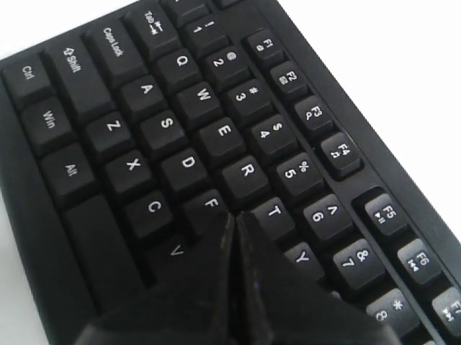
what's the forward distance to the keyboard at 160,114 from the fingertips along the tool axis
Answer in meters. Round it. 0.04 m
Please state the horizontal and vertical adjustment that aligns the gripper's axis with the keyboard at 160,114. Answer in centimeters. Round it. Left by 3 cm, up by 4 cm
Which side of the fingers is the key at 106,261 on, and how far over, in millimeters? Left by 46 mm
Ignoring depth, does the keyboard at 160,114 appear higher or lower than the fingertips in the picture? Higher
